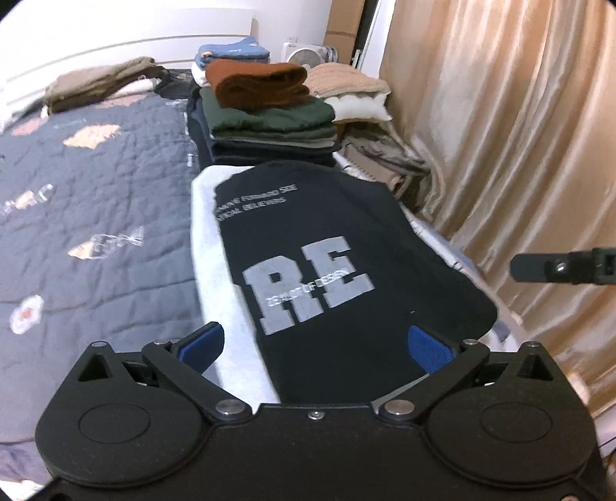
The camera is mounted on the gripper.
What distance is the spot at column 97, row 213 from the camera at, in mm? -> It's about 411 millimeters away.
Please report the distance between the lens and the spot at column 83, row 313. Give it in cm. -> 27.1 centimeters from the camera.
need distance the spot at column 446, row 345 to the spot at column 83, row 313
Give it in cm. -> Somewhere around 38.5 centimeters.
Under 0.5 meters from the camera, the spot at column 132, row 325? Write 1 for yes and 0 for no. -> 1
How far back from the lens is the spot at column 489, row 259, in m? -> I'd say 0.967 meters.
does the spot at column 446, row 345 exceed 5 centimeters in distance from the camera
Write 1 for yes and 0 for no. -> 1
